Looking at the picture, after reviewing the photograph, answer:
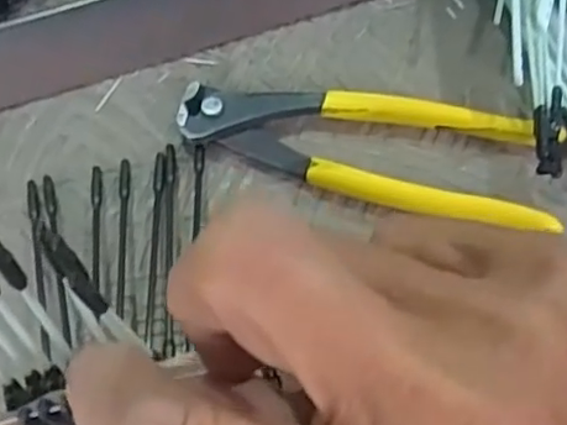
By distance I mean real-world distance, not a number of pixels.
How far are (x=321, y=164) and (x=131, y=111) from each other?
9.4cm

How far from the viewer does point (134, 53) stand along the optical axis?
33.8cm

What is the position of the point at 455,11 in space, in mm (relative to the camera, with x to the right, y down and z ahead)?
(83, -97, 345)

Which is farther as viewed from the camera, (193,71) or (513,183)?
(193,71)

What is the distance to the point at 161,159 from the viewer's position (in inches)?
12.37

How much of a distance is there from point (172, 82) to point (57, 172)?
6.6 centimetres

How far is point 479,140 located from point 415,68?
0.152ft

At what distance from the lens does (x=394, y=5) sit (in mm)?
346

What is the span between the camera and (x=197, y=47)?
341mm

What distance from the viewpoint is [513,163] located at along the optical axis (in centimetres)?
31.0

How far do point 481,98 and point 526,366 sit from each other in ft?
0.784

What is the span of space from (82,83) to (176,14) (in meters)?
0.054

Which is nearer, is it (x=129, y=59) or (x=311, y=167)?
(x=311, y=167)

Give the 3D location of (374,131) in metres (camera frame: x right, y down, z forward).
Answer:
(0.041, -0.036, 0.320)

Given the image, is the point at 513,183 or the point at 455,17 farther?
the point at 455,17

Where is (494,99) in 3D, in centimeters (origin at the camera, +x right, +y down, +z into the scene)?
(9.5, -5.1, 32.1)

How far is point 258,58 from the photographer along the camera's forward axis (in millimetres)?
339

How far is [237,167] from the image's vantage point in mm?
315

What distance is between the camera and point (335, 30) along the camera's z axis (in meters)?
0.342

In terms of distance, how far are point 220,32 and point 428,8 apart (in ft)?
0.328

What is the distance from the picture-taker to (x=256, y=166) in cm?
31.7
